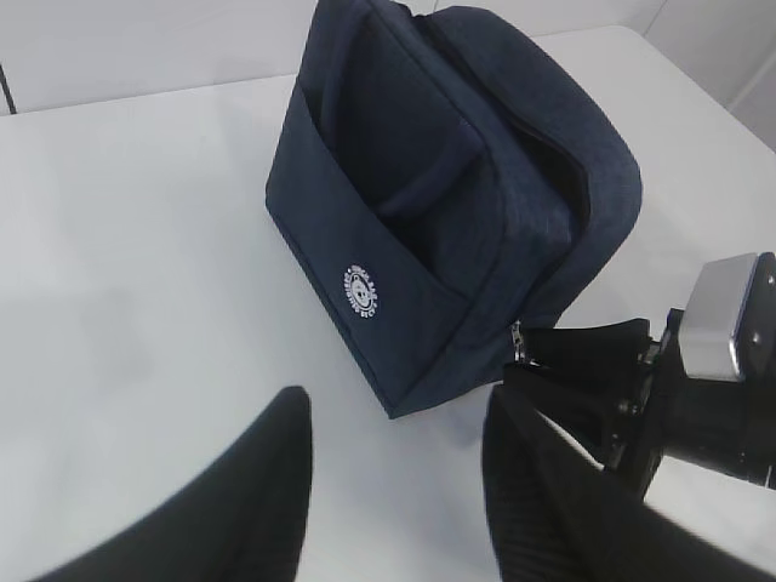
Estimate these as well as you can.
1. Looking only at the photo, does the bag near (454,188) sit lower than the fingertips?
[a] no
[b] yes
a
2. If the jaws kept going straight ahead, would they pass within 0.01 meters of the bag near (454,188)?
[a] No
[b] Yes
a
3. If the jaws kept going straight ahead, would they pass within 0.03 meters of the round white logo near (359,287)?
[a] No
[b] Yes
a
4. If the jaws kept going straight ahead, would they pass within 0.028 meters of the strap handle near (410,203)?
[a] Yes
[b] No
a
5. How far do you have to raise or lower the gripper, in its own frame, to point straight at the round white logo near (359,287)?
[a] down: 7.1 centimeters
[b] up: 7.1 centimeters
a
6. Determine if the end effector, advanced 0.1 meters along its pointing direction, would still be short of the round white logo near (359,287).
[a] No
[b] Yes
b
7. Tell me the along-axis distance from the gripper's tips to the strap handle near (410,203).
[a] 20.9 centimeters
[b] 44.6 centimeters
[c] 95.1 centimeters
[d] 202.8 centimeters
a
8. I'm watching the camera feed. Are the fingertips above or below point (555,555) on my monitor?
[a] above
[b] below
a
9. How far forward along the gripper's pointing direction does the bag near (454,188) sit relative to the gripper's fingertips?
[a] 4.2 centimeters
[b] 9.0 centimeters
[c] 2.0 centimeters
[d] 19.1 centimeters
d
